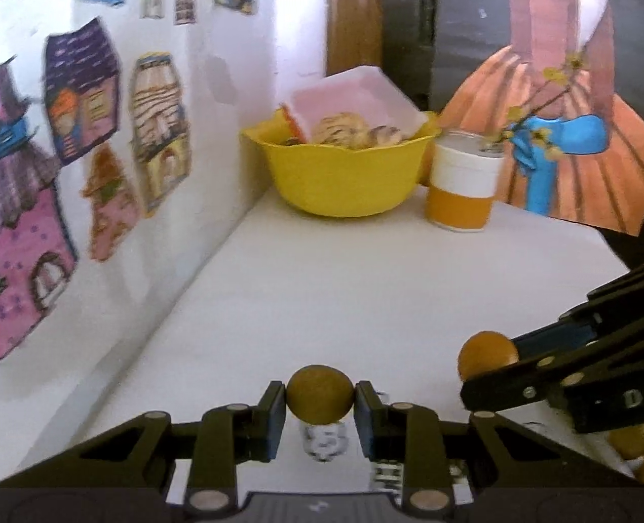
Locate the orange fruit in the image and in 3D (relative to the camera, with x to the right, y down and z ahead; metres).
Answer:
(485, 354), at (0.077, 0.042, 0.160)

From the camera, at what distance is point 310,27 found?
1.480 feet

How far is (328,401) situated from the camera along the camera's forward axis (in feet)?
0.476

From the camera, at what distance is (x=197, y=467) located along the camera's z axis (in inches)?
2.65

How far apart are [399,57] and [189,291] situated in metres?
0.604

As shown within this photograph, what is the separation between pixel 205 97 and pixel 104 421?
0.261 meters

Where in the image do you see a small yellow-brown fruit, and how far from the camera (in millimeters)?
[319, 394], 146 millimeters

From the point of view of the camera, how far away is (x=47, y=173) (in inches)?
5.02

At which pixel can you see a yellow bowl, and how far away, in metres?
(347,171), 0.350 metres

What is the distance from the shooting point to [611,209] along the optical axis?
68.9 cm

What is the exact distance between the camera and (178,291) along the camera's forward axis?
0.285 metres

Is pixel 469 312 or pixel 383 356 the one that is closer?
pixel 383 356

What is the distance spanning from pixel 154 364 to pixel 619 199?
954 millimetres

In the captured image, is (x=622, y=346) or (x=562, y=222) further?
(x=562, y=222)

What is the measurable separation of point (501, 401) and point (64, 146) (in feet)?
0.721

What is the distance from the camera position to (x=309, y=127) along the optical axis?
348 mm

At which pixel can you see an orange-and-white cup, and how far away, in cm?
(460, 187), 38.4 cm

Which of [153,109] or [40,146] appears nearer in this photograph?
[40,146]

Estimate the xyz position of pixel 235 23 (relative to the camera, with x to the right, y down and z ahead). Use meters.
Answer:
(-0.087, -0.250, 0.325)

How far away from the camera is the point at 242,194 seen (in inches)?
16.20

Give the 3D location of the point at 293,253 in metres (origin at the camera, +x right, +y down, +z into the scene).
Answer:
(-0.026, -0.007, 0.350)
